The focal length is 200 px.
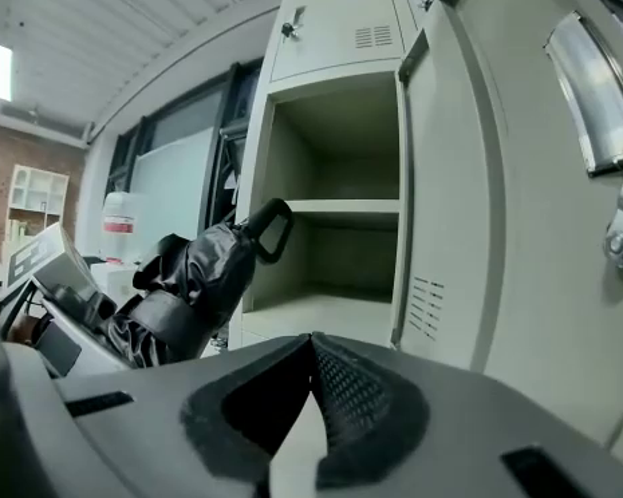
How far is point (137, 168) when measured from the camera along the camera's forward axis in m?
1.903

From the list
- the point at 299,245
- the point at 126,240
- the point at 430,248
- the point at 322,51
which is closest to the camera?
the point at 430,248

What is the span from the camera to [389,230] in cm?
59.4

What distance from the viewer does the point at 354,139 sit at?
1.617 ft

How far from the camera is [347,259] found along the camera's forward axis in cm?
65.9

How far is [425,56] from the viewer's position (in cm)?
17.2

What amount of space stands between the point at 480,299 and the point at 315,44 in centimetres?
48.6

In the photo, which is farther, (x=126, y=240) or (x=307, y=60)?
(x=126, y=240)

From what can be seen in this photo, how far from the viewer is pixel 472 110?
0.114m

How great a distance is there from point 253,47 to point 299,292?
6.208ft

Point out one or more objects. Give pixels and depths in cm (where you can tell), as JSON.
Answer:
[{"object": "locker", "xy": [334, 236], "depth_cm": 67.3}, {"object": "umbrella", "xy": [188, 281]}]

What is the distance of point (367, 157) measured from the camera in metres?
0.601

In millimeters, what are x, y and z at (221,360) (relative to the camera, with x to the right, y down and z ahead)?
(-37, 47, 76)

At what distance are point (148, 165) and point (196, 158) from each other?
96.0 cm

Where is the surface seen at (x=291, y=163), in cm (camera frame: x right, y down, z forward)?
(-4.9, -20.3, 45.7)

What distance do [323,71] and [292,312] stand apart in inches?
17.81

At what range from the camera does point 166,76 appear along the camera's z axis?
4.522 ft

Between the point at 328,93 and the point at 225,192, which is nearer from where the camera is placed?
the point at 328,93
